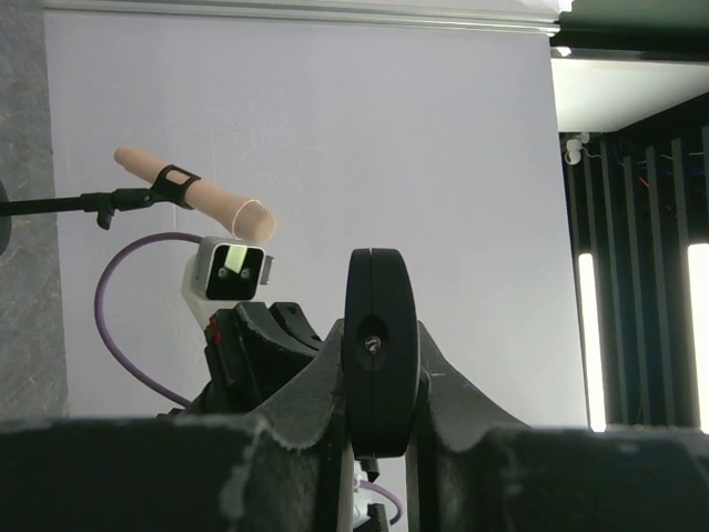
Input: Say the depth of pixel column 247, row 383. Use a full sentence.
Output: Pixel column 247, row 383 appears at a camera distance of 30.4 centimeters.
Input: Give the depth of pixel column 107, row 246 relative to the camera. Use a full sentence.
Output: The photo places pixel column 107, row 246 at a depth of 81.1 centimeters.
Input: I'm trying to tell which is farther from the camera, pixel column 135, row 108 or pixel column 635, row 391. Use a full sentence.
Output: As for pixel column 135, row 108 and pixel column 635, row 391, the farther away is pixel column 635, row 391.
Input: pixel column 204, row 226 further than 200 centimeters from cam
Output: No.
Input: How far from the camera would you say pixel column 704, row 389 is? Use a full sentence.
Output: In this image, the depth of pixel column 704, row 389 is roughly 206.6 centimeters.
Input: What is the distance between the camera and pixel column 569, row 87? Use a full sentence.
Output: In camera coordinates, pixel column 569, row 87 has a depth of 184.8 centimeters.
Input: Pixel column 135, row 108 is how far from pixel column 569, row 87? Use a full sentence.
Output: The Euclidean distance from pixel column 569, row 87 to pixel column 135, row 108 measures 165.5 centimeters.
